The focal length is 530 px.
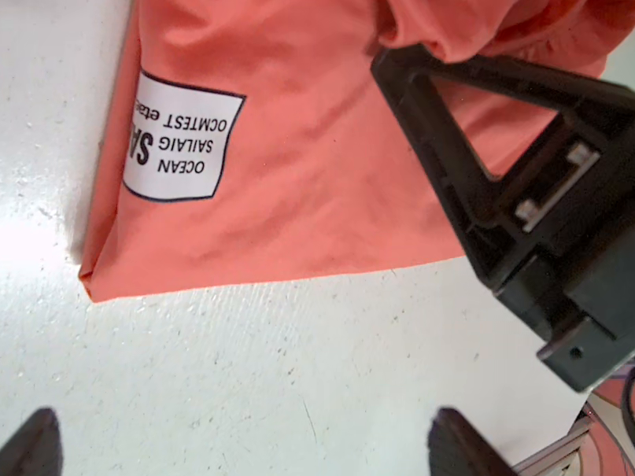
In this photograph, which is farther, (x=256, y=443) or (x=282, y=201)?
(x=256, y=443)

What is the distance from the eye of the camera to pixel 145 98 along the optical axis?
0.144 meters

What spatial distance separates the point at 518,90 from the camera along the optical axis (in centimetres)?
17.5

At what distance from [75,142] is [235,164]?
0.172ft

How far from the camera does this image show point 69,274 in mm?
177

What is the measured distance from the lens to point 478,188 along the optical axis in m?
0.183

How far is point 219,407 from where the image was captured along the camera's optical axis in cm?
26.8

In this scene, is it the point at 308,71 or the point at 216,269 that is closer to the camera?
the point at 308,71

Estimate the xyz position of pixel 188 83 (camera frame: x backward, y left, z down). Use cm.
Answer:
(-14.7, 3.8, -4.2)

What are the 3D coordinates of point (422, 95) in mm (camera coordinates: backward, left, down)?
(-181, -35, -46)

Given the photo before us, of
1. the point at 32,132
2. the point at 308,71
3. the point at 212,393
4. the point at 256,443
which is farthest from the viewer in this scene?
the point at 256,443

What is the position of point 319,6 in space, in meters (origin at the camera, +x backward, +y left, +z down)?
(-0.164, -0.001, -0.070)

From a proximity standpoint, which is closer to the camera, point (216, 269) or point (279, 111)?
point (279, 111)

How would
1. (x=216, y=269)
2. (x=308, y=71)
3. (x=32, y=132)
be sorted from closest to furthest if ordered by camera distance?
1. (x=32, y=132)
2. (x=308, y=71)
3. (x=216, y=269)

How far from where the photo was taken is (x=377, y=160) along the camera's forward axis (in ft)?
0.733

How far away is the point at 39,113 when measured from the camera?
142 millimetres

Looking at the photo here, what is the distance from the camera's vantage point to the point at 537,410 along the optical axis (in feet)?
1.963

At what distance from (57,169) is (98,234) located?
2.7 centimetres

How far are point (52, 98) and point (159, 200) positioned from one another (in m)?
0.043

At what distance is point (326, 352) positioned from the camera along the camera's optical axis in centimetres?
30.3

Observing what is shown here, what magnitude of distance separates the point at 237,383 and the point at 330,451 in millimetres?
121

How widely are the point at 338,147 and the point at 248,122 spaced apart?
0.046m

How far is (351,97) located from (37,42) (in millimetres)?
109
